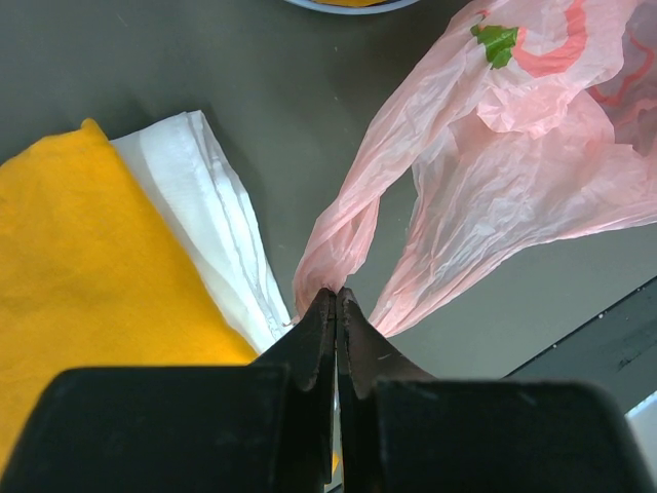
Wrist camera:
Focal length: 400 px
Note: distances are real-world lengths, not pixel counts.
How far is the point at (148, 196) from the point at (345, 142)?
Approx. 0.122 m
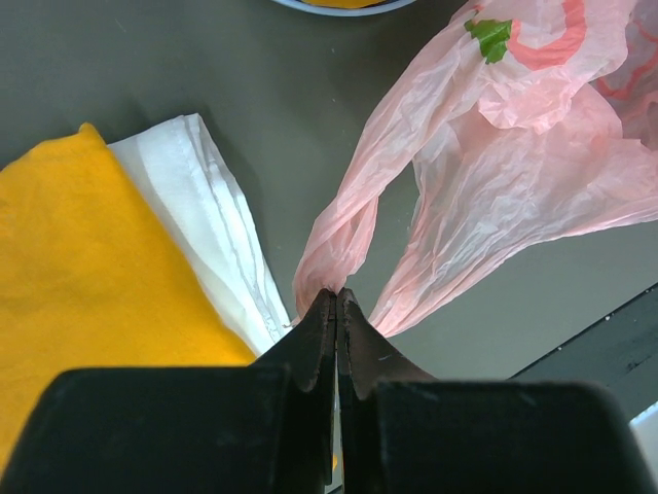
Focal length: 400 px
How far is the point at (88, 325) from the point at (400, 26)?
Approx. 0.237 m
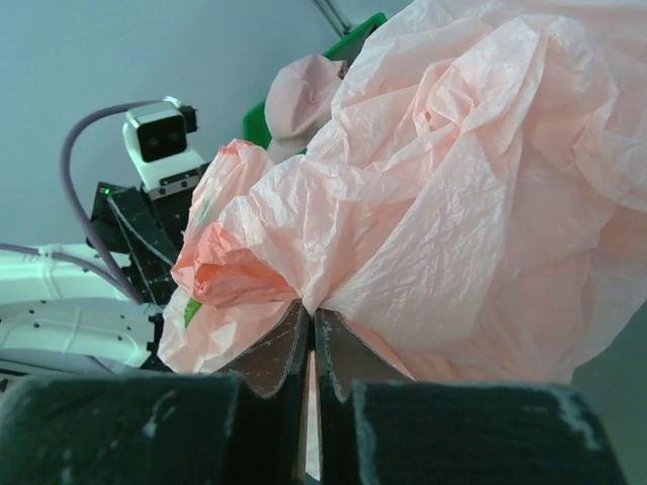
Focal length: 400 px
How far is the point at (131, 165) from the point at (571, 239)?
Approx. 0.828 m
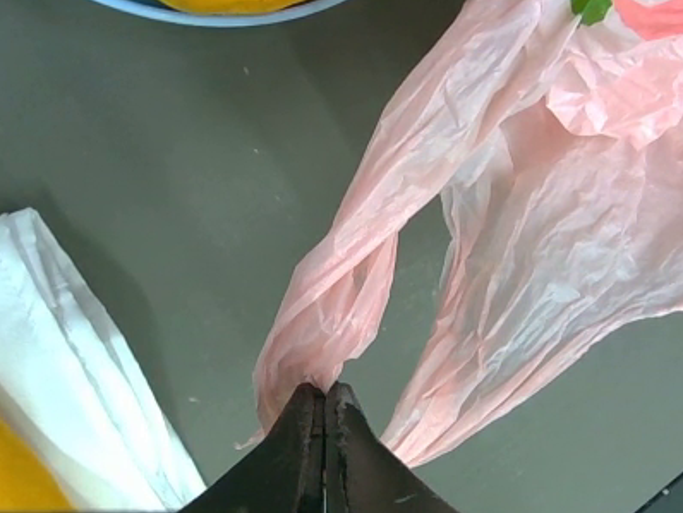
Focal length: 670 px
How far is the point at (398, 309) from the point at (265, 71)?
Approx. 0.106 m
